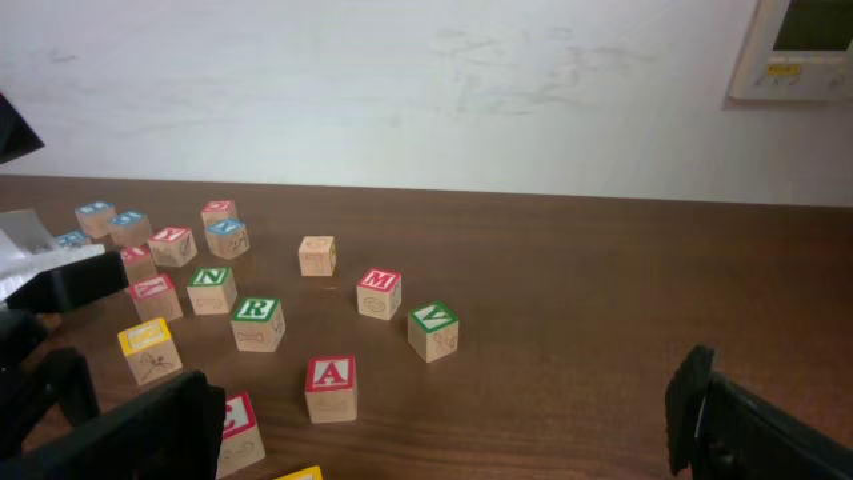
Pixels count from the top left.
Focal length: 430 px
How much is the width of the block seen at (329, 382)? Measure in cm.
about 3.2 cm
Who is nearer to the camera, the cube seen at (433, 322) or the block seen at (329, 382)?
the block
